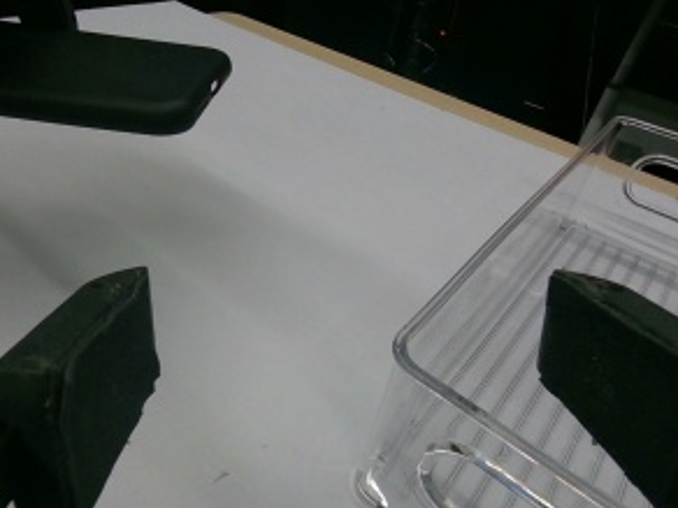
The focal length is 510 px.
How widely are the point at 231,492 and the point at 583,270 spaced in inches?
9.32

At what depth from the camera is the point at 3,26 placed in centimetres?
21.3

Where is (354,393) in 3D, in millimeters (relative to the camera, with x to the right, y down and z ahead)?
(6, 58, 210)

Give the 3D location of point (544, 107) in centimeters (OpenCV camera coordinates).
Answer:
(72.0, -51.5, 183.9)

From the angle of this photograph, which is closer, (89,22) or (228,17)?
(89,22)

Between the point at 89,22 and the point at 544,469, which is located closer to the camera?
the point at 544,469

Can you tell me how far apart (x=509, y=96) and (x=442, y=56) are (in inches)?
12.48

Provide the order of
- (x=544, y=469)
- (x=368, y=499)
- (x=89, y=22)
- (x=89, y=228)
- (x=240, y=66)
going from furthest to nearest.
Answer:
(x=89, y=22)
(x=240, y=66)
(x=89, y=228)
(x=368, y=499)
(x=544, y=469)

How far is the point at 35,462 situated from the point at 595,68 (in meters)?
1.928

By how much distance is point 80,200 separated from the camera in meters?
0.282

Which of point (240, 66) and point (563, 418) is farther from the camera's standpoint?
point (240, 66)

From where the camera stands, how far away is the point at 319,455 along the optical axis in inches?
7.29

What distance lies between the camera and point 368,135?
410 millimetres

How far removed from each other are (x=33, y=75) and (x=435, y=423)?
0.177 m

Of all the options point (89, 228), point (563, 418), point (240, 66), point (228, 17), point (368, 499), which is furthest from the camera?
point (228, 17)

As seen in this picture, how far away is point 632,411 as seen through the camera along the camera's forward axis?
3.02 inches

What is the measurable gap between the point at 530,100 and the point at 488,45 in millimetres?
253

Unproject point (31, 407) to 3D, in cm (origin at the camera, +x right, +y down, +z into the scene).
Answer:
(-3.7, 1.9, 5.8)

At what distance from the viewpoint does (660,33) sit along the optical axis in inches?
58.68

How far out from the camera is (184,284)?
0.244 metres

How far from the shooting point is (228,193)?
31.3 cm

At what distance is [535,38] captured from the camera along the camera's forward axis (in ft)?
5.774

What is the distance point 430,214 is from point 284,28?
149.6 cm
